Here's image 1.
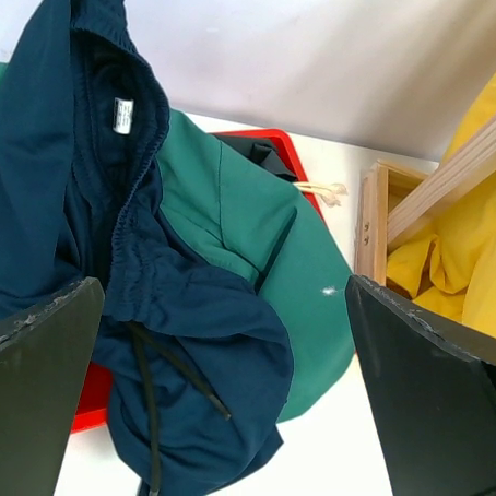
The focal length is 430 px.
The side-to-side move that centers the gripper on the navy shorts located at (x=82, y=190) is 0.115 m to the left.
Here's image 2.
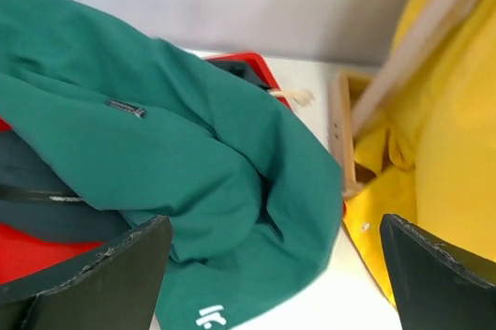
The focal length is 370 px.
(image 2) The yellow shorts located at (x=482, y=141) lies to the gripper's right.
